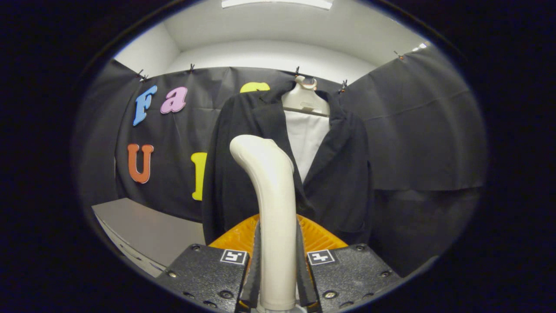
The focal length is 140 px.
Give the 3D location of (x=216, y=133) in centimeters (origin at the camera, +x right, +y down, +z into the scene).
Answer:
(-14.3, -6.4, 27.7)

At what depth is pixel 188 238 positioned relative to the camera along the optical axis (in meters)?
0.286

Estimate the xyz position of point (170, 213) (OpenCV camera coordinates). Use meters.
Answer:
(-0.690, 0.387, 0.582)

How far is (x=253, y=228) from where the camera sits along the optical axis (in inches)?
4.14

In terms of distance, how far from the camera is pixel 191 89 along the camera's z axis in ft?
2.106

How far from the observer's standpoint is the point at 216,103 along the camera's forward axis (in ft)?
2.250

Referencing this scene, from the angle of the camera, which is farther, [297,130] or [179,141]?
[179,141]

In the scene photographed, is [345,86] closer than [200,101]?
No

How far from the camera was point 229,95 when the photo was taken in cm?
70.4

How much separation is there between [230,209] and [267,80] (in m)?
0.868

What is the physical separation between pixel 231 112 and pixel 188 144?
54.2 cm

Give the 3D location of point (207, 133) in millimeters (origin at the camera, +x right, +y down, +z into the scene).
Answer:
(-402, -160, 671)

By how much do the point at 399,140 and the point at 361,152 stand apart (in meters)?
0.325

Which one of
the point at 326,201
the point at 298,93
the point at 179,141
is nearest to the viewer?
the point at 326,201

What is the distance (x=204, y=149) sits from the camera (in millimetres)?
665

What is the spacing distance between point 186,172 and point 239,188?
59.6cm

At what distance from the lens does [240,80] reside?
2.368ft

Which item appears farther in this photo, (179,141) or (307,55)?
(307,55)

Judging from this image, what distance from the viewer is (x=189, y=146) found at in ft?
2.112

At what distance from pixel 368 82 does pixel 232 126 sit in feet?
2.667

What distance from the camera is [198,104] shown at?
0.657 metres

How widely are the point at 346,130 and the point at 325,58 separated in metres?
1.454

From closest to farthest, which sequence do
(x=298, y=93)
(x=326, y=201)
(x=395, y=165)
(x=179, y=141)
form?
(x=326, y=201) → (x=298, y=93) → (x=395, y=165) → (x=179, y=141)
